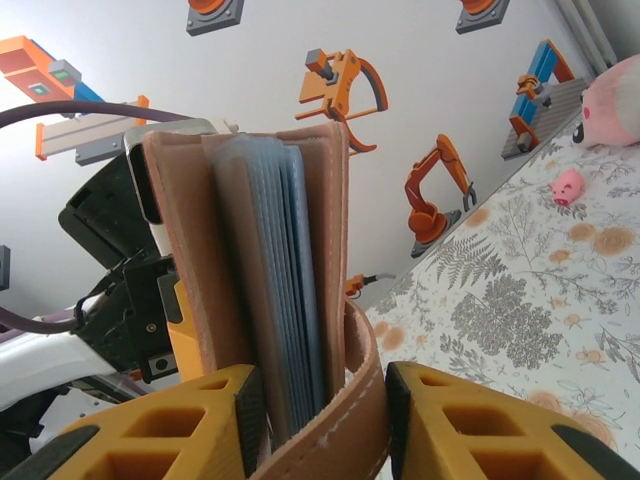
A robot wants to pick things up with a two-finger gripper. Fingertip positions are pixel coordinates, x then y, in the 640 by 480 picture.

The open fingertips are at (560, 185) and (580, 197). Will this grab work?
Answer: Yes

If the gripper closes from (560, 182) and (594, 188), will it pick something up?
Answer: Yes

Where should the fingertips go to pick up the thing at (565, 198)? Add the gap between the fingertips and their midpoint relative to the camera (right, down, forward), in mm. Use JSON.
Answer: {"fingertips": [[549, 211], [590, 171]], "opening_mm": 73, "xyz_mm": [331, -63, 520]}

